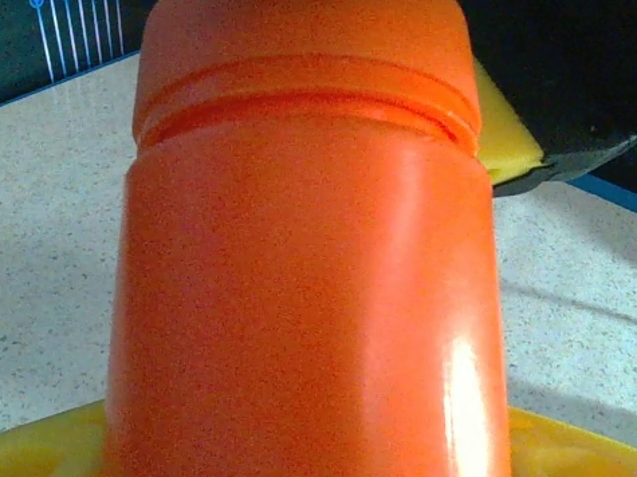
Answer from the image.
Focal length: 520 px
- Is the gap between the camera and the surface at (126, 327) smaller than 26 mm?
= No.
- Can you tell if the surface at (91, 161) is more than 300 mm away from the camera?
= Yes.
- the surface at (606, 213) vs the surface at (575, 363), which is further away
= surface at (606, 213)
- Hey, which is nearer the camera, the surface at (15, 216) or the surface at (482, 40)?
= surface at (482, 40)
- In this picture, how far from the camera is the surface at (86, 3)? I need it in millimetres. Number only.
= 594
